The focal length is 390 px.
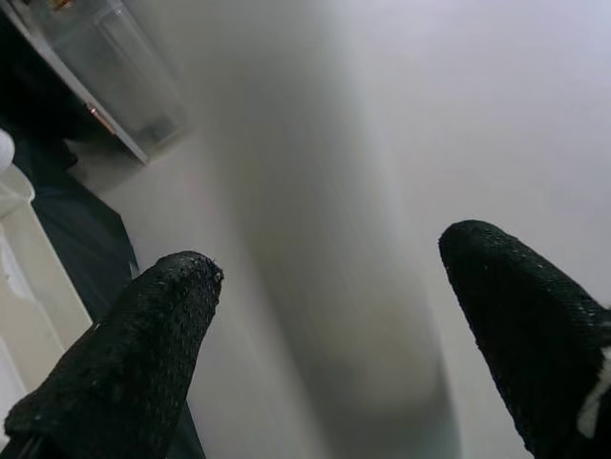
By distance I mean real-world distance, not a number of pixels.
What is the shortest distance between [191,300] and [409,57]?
2.700 feet

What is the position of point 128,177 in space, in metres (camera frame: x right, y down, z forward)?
(-0.395, -0.108, 0.829)

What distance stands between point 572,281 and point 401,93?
2.469 feet

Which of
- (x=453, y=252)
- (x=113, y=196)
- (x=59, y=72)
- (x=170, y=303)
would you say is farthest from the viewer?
(x=113, y=196)

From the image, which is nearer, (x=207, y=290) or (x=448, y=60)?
(x=207, y=290)

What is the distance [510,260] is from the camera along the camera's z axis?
77mm

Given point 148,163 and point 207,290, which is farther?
point 148,163

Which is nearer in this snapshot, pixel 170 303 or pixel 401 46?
pixel 170 303

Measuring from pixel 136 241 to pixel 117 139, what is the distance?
22.7 cm

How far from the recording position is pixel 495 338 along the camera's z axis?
0.258ft

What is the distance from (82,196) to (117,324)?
0.757 m

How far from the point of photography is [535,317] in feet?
0.221

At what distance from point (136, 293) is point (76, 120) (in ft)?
2.729

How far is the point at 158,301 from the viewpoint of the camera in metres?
0.072

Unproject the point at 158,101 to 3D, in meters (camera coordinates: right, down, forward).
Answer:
(-0.307, -0.251, 0.768)

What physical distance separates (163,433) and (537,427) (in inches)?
2.59

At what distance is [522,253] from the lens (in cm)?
7.8

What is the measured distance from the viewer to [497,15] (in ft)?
2.642

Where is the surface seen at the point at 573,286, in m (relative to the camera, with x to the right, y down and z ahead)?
(0.045, 0.010, 0.066)

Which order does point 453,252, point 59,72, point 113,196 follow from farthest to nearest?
point 113,196
point 59,72
point 453,252

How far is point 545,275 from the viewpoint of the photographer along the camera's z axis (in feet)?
0.229

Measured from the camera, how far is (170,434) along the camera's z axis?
0.073 metres

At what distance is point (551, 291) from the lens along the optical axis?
0.066 meters
